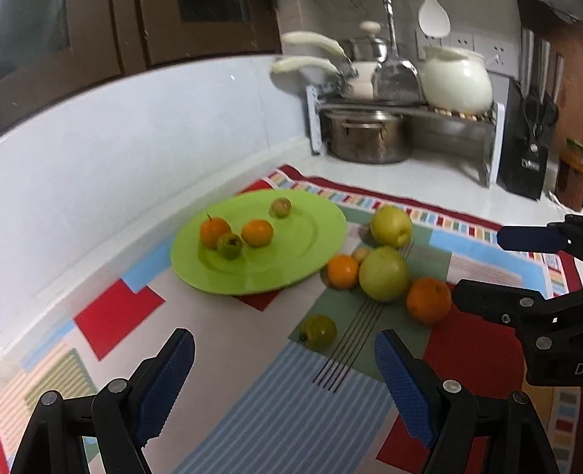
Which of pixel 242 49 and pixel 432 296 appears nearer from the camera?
pixel 432 296

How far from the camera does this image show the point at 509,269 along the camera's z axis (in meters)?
0.241

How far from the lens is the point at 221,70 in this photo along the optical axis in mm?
366

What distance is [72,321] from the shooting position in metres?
0.234

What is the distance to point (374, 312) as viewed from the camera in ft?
0.750

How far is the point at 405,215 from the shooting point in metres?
0.283

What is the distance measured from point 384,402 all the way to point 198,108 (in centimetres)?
42.6

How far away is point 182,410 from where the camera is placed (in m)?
0.164

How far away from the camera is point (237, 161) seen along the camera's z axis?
1.494 ft

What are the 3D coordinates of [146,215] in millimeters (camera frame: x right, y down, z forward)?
(-200, -33, 331)

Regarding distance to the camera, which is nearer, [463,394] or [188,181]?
[463,394]

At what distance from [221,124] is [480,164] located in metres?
0.597

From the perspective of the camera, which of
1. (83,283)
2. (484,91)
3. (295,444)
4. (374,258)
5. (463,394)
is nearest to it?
(463,394)

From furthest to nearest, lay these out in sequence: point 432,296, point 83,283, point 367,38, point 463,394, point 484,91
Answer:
point 367,38 > point 484,91 > point 83,283 > point 432,296 > point 463,394

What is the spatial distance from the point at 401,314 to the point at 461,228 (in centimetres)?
18.7

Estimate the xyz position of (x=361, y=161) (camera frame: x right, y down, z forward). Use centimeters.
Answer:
(14.6, -16.1, 53.6)

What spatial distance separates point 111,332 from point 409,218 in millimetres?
357

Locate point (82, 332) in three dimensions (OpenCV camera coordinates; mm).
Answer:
(-245, 105, 227)

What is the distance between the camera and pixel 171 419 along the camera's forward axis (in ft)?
0.514

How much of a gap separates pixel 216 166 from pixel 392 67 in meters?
0.378

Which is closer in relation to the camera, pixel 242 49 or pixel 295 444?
pixel 295 444

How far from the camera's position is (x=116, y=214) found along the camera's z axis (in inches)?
11.55

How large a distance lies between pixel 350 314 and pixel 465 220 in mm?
247
